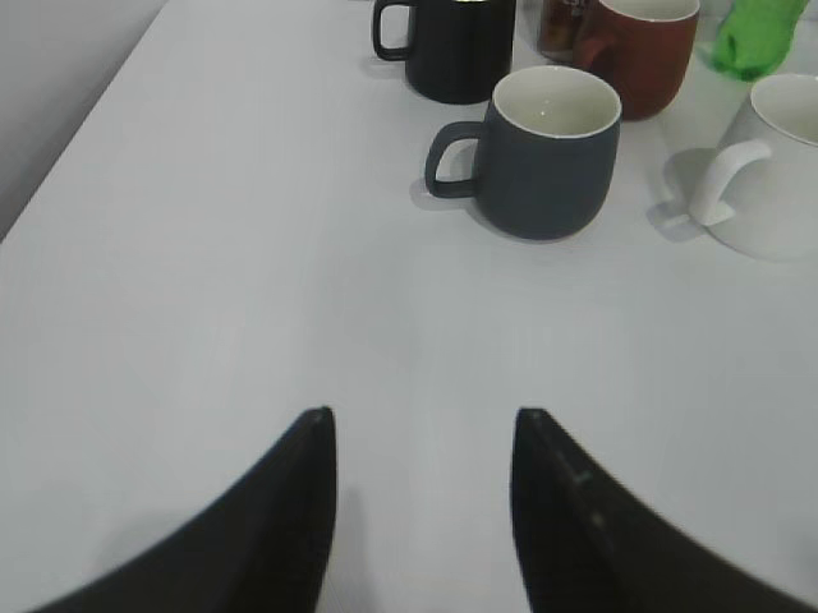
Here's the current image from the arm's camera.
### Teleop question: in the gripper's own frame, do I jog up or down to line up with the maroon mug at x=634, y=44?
The gripper should go up.

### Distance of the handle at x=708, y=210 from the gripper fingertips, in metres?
About 0.340 m.

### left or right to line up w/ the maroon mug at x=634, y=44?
Right for the maroon mug at x=634, y=44.

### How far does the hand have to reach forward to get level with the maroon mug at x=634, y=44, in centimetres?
About 39.8 cm, forward only.

